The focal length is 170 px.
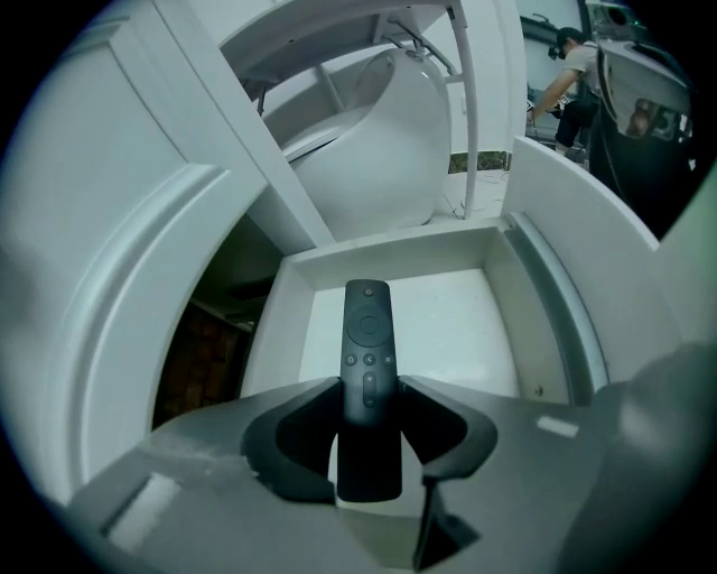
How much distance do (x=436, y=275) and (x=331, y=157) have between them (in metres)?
0.364

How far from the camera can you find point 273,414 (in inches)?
1.81

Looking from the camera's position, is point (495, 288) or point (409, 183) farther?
point (409, 183)

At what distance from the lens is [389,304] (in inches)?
4.64

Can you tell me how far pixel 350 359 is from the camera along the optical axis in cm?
10.3

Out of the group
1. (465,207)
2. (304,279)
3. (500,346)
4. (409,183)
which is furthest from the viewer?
(465,207)

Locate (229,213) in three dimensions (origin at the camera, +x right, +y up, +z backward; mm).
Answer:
(-82, 46, -84)

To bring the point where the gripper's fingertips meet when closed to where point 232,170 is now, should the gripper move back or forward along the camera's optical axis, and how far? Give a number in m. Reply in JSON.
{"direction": "back", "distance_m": 0.027}

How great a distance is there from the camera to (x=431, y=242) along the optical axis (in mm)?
137

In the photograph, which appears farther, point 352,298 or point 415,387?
point 352,298

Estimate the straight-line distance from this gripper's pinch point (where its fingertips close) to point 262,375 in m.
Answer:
0.095

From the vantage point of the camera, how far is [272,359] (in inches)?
5.40

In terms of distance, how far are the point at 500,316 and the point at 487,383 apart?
5.8 centimetres

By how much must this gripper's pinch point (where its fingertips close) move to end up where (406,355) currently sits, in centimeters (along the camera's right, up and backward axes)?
(3.0, -0.4, -2.7)

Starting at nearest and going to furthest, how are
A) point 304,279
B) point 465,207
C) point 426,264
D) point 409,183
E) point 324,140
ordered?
point 426,264 → point 304,279 → point 324,140 → point 409,183 → point 465,207

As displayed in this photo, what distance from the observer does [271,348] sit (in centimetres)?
13.9

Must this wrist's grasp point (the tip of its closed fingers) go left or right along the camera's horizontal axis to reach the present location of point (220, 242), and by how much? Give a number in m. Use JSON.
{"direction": "left", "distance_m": 0.091}

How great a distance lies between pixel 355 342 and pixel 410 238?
95 millimetres

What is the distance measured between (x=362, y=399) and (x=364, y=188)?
45.1 cm

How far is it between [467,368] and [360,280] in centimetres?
11.1

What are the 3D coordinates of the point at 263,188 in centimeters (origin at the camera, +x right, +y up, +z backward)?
(-8.0, 8.1, -11.6)

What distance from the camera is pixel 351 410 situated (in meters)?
0.090

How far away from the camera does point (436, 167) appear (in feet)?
1.344

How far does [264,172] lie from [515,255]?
0.207 meters

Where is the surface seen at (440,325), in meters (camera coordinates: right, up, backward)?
(0.069, -0.033, -0.138)

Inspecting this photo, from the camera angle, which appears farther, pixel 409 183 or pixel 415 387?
pixel 409 183

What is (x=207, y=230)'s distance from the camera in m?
0.071
